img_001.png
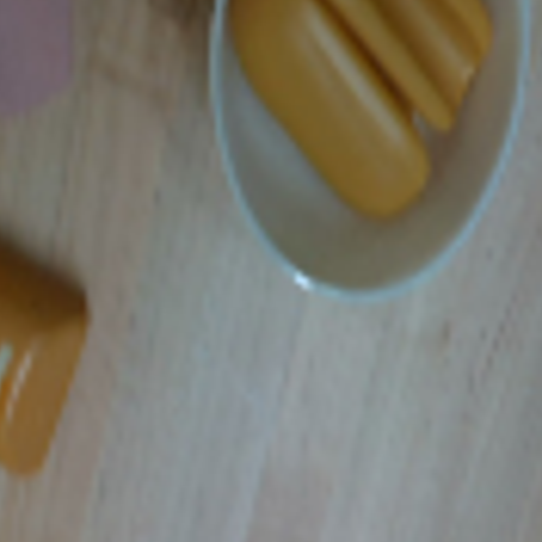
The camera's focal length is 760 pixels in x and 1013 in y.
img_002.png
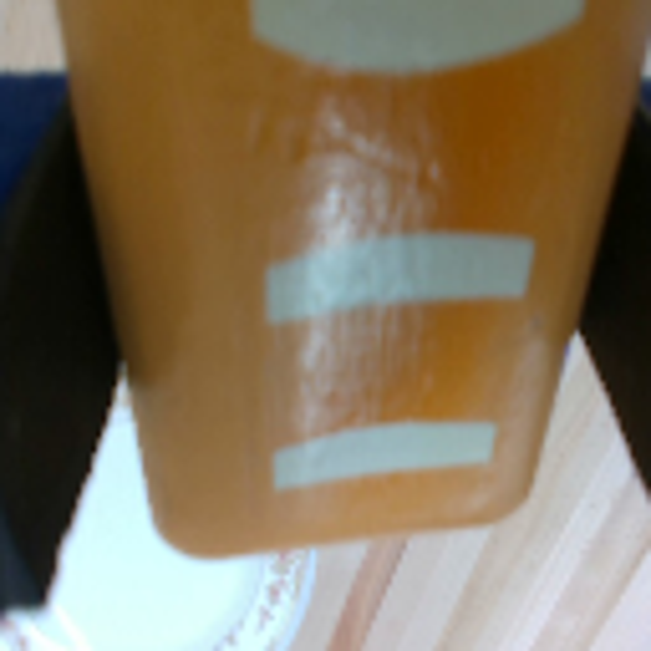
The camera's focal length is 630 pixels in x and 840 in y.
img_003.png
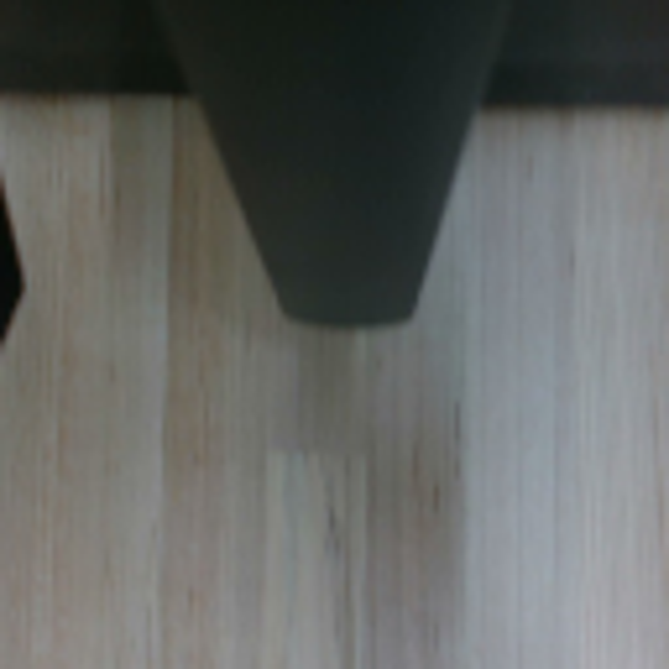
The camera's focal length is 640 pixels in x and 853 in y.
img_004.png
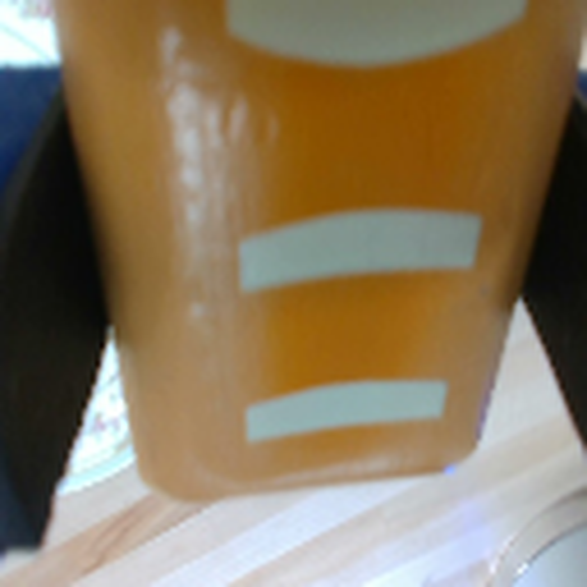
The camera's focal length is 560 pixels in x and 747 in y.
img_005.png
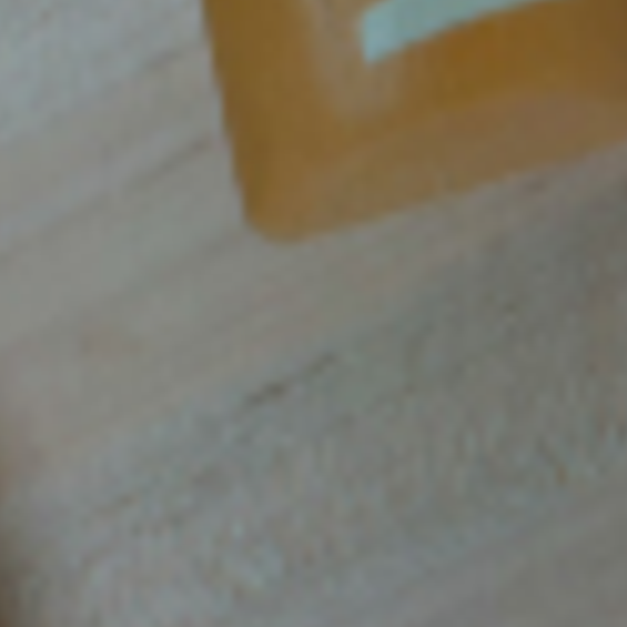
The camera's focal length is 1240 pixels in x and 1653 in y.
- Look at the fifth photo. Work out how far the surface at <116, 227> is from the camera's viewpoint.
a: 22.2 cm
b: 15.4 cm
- b
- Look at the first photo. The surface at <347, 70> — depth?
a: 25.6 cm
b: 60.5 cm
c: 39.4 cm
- a
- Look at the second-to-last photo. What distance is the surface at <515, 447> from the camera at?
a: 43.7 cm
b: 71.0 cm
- a
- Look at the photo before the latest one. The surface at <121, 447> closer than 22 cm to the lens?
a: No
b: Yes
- a
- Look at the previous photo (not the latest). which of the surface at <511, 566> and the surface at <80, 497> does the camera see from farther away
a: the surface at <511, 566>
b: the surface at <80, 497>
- a
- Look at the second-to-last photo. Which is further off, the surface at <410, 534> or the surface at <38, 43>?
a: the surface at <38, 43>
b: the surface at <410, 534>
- b
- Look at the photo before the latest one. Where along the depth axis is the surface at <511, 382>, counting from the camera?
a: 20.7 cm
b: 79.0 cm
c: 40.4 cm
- c
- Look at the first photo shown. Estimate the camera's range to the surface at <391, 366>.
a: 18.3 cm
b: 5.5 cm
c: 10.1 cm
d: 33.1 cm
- d
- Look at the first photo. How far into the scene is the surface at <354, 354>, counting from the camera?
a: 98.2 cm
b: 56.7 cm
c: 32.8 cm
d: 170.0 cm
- c
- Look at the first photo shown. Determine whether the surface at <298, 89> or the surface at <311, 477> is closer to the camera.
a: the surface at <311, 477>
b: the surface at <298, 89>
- b
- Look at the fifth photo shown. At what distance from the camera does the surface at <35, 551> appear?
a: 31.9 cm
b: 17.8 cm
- b
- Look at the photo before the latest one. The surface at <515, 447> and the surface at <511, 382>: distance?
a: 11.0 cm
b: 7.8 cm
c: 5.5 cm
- c
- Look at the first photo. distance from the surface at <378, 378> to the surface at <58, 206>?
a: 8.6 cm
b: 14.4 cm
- b
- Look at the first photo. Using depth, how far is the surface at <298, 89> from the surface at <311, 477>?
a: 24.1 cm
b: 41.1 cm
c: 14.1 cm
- c
